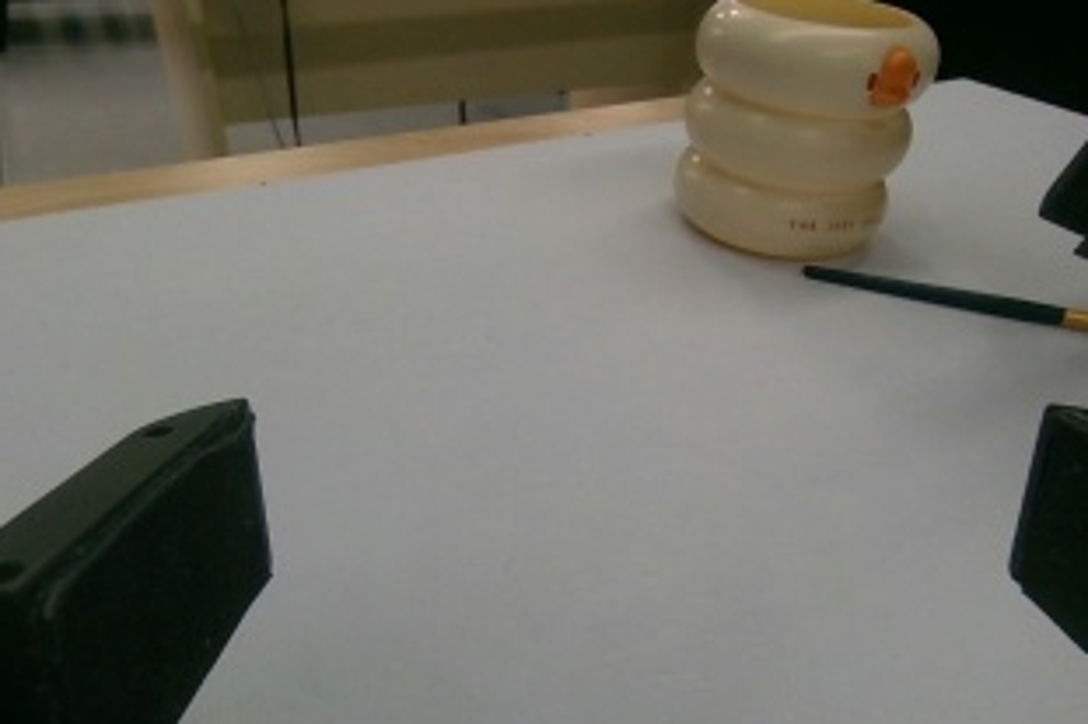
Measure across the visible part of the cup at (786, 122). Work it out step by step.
True size ~ 9.8 cm
Opposite edges: (685, 106), (906, 143)
Size in the image = sqrt((906 - 685)**2 + (143 - 106)**2) = 224 px
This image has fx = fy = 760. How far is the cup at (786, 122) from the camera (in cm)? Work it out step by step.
Distance = focal length * true size / size in the image = 760 * 9.8 / 224 = 33.3 cm
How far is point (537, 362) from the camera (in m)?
0.28
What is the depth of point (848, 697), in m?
0.18
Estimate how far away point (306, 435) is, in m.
0.24
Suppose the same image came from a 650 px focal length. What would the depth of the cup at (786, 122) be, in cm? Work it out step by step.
Distance = focal length * true size / size in the image = 650 * 9.8 / 224 = 28.4 cm
